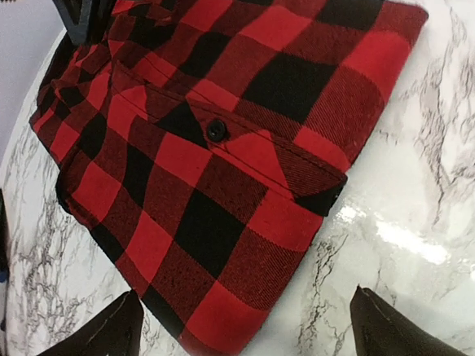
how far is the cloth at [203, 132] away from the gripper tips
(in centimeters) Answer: Roughly 9.8 centimetres.
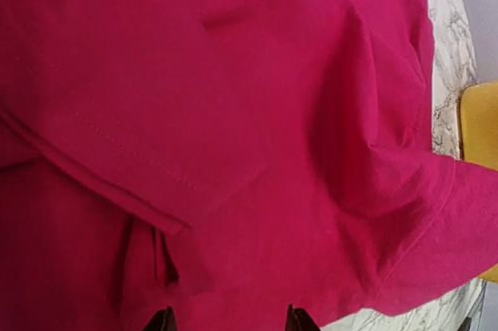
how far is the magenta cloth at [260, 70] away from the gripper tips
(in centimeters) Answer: Roughly 12.5 centimetres.
